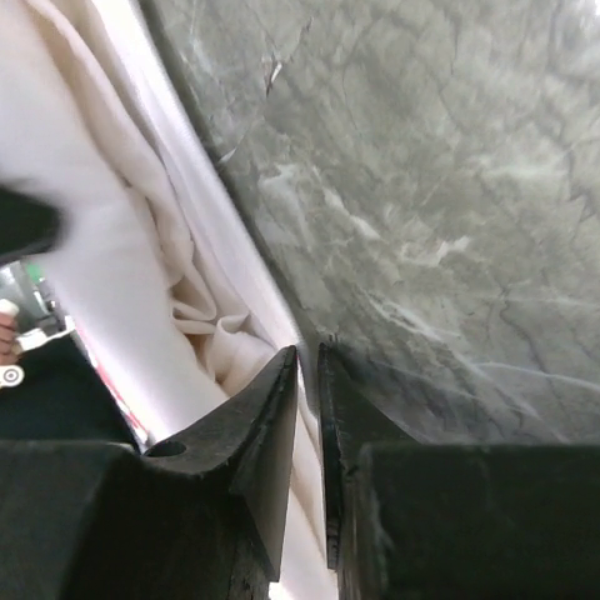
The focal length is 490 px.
[INFO] sideways move to the white cloth at (103, 238): left by 6.6 cm
[INFO] tool tip to the white cloth at (103, 238) along axis: 3.3 cm
